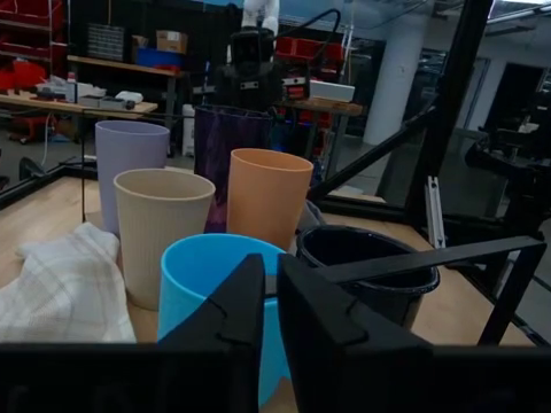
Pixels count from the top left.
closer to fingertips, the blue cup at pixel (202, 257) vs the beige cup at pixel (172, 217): the blue cup
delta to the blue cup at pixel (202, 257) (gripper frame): left by 3.9 cm / down by 6.5 cm / forward by 13.8 cm
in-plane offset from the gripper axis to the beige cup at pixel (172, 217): left by 6.4 cm / down by 4.7 cm
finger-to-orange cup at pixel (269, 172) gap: 21.0 cm
